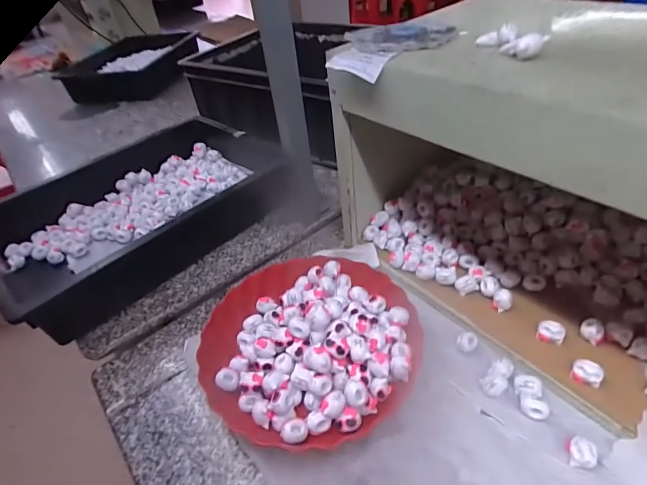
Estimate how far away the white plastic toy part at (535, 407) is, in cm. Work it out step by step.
Endpoints: (519, 403), (550, 412)
Actual size ~ 3.1 cm
Size in pixels = sqrt((550 - 519)**2 + (412 - 403)**2) = 32 px
Focal length ~ 390 px
Depth = focal length * actual size / size in pixels = 390 * 3.1 / 32 = 37.8 cm
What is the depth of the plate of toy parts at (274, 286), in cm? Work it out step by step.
Endpoints: (196, 352), (422, 352)
Actual size ~ 26.4 cm
Size in pixels = 422 - 196 = 226 px
Depth = focal length * actual size / size in pixels = 390 * 26.4 / 226 = 45.6 cm
